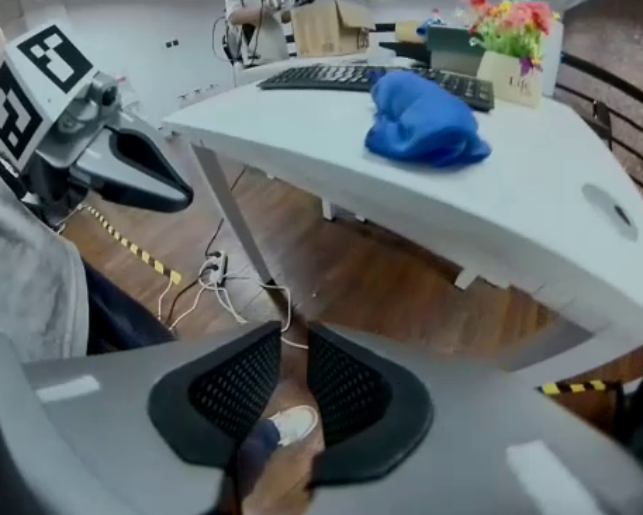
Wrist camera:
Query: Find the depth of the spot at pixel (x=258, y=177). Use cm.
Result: 144.9
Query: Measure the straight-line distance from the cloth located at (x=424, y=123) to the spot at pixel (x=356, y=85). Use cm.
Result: 23.6
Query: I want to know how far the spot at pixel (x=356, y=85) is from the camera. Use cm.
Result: 26.5
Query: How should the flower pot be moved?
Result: Grip it by the pot and keep it upright so the flowers aren't crushed.
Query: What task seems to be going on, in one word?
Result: Tidying
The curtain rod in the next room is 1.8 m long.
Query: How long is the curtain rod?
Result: The curtain rod is 1.8 m long.
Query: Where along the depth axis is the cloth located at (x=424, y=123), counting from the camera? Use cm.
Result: 11.4
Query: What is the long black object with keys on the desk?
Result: It is a computer keyboard.
